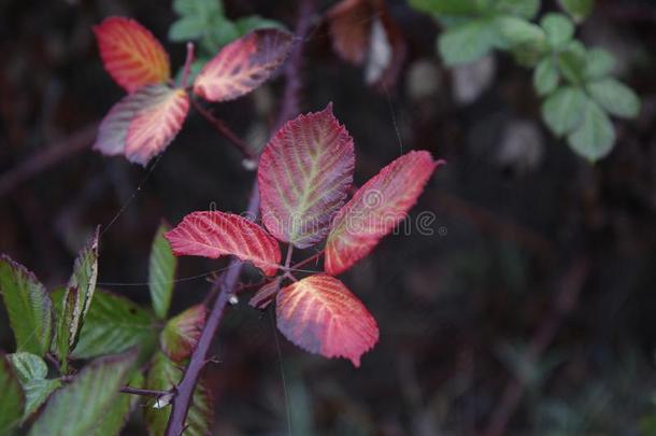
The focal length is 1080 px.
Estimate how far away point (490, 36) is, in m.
0.54
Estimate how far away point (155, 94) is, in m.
0.47
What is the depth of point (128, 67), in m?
0.48
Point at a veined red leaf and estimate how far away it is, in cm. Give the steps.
Position in the image: (305, 177)
Edge pixels: (287, 241), (328, 104)
Size in pixels = √((328 - 287)² + (241 - 104)²) = 143 px
Physical size ≈ 5.2 cm
Distance from the camera = focal length · physical size / size in pixels = 1080 · 5.2 / 143 = 39.3 cm
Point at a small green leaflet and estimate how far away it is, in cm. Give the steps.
Position in the image: (76, 299)
Edge pixels: (62, 369), (98, 227)
Size in pixels = √((98 - 62)² + (369 - 227)²) = 146 px
Physical size ≈ 5.2 cm
Distance from the camera = focal length · physical size / size in pixels = 1080 · 5.2 / 146 = 38.5 cm
